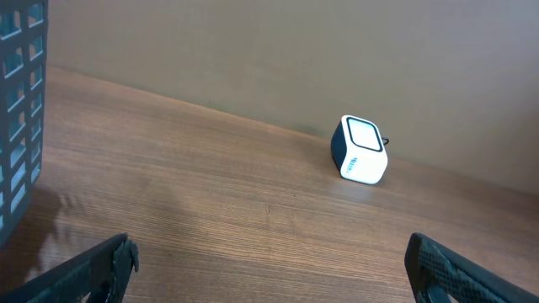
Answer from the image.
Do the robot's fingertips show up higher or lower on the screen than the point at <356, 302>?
The robot's fingertips are higher in the 2D image.

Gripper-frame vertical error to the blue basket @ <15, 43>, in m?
Move the gripper 0.059 m up.

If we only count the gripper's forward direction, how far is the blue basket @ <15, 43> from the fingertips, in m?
I'd say 0.110 m.

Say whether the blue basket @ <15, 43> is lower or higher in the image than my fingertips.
In the image, the blue basket @ <15, 43> appears higher than the fingertips.

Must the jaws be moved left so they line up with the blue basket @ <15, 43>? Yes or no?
yes

